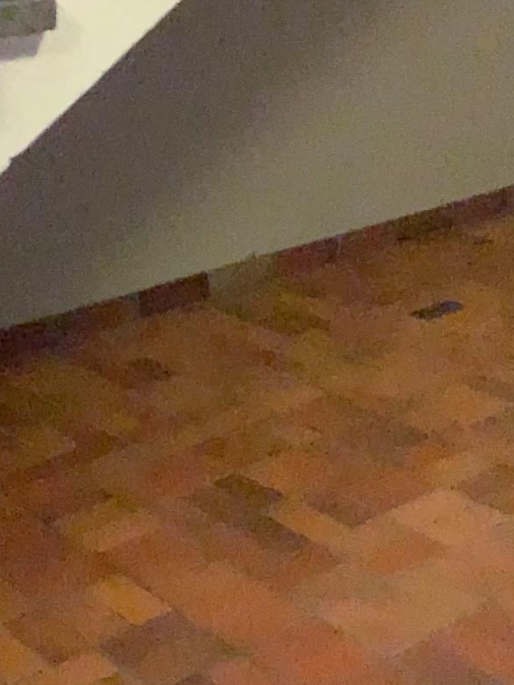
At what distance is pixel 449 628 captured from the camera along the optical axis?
2773mm

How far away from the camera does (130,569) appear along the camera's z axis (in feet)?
9.88

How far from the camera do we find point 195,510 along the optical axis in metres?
3.25

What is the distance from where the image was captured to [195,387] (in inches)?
155

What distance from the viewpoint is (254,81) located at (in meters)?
4.68

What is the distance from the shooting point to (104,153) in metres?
4.34

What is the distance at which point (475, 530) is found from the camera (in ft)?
10.3

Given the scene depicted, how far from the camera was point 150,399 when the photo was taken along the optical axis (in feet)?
12.7
